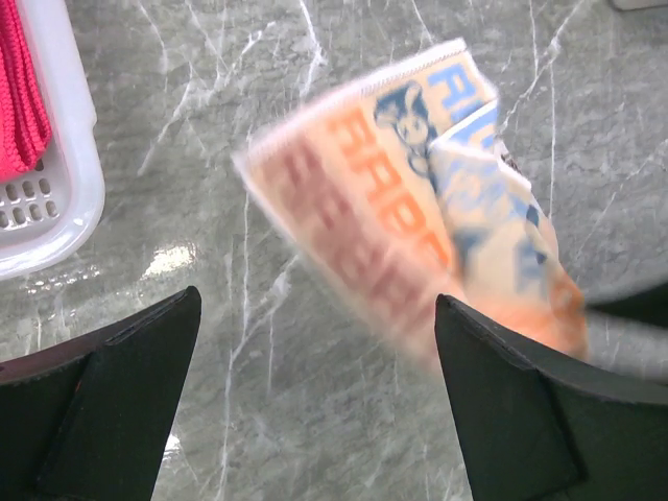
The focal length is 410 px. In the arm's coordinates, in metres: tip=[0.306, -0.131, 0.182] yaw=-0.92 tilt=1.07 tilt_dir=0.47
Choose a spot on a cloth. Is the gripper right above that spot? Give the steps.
Cloth: pixel (24, 120)
Going straight down, the gripper lands at: (258, 309)
Error right in the image ≈ -0.152 m
Error up in the image ≈ 0.112 m
Image right, in the arm's axes = (cos(yaw), sin(yaw)) = (cos(-0.92), sin(-0.92)) = (0.606, -0.796)
Image up, in the arm's axes = (-sin(yaw), cos(yaw)) = (0.796, 0.606)
Move = error right × image right + error up × image up = -0.152 × (0.606, -0.796) + 0.112 × (0.796, 0.606) = (-0.003, 0.189) m
New position = tip + move = (0.306, -0.131) + (-0.003, 0.189) = (0.303, 0.058) m
Distance to move = √((-0.003)² + 0.189²) = 0.189 m
Lined up (within 0.02 m)? 0.189 ≥ 0.02, so no
